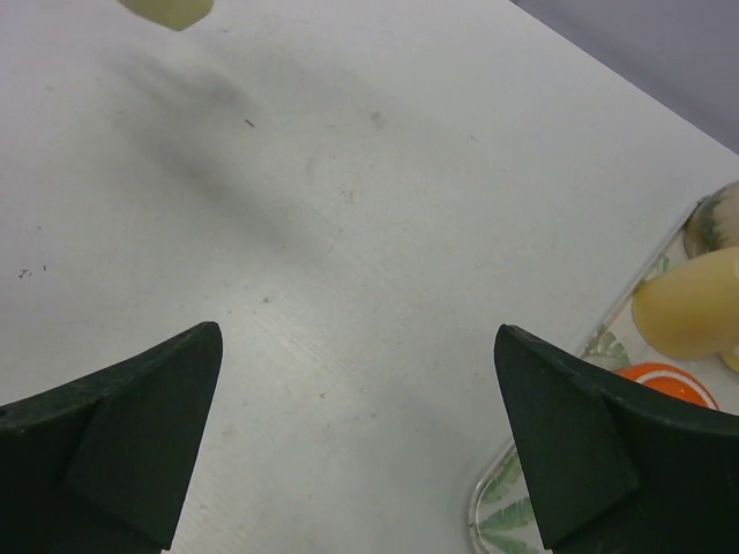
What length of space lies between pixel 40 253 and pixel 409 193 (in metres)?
0.329

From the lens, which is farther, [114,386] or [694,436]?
[114,386]

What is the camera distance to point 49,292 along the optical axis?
36.9 cm

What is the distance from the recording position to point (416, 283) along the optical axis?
0.412 metres

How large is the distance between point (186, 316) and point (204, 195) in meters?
0.115

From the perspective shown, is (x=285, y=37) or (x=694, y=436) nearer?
(x=694, y=436)

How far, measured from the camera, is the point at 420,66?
0.502m

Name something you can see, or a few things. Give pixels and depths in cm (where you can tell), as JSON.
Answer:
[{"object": "clear leaf-patterned tray", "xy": [497, 508]}, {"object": "yellow mug", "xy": [693, 306], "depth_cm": 36.1}]

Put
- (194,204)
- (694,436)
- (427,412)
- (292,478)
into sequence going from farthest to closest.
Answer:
(194,204), (427,412), (292,478), (694,436)

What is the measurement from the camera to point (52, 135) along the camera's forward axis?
1.373ft

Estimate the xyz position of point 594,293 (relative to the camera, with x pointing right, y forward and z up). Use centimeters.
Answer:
(21.6, 43.0, -1.7)

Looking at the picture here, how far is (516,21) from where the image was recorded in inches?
21.45

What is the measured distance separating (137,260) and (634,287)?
45.4 cm

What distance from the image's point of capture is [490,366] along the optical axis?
0.393 meters

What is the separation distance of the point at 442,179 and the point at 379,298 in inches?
5.61

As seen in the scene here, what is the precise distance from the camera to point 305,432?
0.356m

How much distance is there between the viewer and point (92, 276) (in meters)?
0.378

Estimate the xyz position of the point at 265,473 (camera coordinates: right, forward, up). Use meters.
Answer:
(-0.077, 0.342, -0.150)
